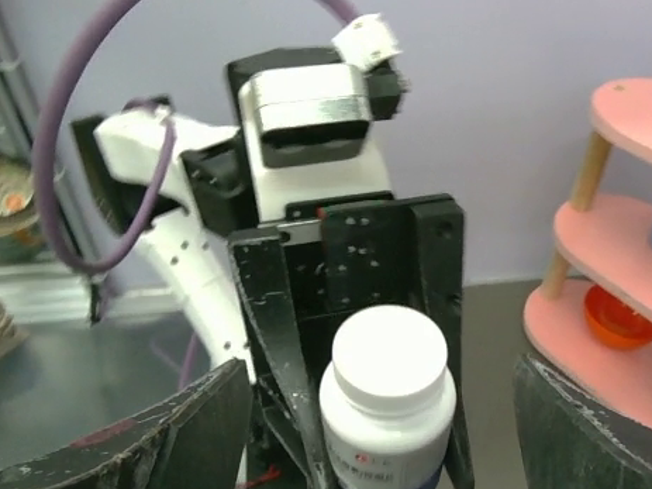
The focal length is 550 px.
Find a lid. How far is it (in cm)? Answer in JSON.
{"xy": [389, 350], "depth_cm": 18.5}
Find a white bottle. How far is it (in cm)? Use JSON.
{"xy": [389, 389], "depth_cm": 17.4}
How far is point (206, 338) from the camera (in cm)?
56.5
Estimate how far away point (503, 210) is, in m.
0.872
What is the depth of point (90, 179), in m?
0.514
